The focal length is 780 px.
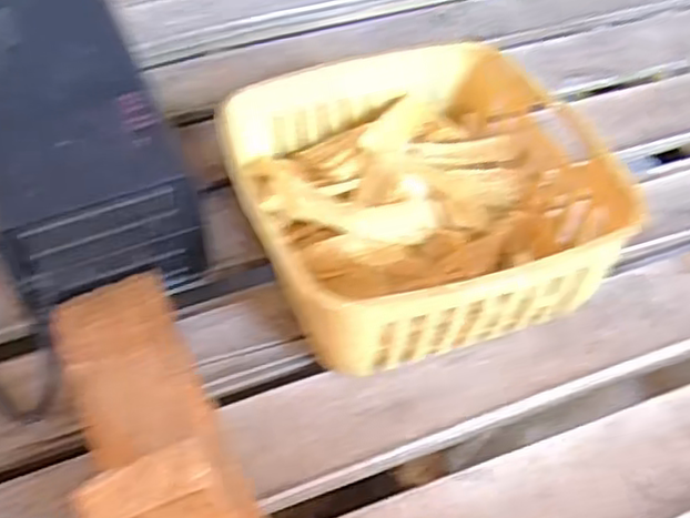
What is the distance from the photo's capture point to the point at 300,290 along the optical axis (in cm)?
35.9

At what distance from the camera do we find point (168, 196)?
0.394 metres

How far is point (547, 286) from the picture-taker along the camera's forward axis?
0.392 m

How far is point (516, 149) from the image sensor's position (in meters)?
0.462

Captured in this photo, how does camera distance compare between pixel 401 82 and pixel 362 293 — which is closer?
pixel 362 293

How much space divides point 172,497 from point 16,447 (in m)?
0.169

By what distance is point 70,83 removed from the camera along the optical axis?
0.425m

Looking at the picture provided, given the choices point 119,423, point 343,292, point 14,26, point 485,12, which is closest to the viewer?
point 119,423

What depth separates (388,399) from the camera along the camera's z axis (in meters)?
0.402

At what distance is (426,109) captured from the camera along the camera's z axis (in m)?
0.490

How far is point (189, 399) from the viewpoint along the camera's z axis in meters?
0.378

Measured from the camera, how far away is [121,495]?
247mm

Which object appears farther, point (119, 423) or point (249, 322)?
point (249, 322)

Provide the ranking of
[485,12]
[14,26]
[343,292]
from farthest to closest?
[485,12]
[14,26]
[343,292]

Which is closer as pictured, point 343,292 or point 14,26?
point 343,292

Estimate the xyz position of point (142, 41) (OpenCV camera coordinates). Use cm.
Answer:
(-15.2, -16.3, 56.8)

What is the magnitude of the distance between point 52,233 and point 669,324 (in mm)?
331

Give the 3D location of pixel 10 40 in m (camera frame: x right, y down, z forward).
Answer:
(-0.199, -0.130, 0.448)

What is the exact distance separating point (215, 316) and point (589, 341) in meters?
0.205

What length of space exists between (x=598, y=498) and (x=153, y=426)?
0.700 ft

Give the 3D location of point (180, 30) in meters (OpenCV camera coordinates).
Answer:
(-0.127, -0.176, 0.585)

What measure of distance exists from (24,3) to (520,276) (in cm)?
34.8

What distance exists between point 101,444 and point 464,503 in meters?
0.171
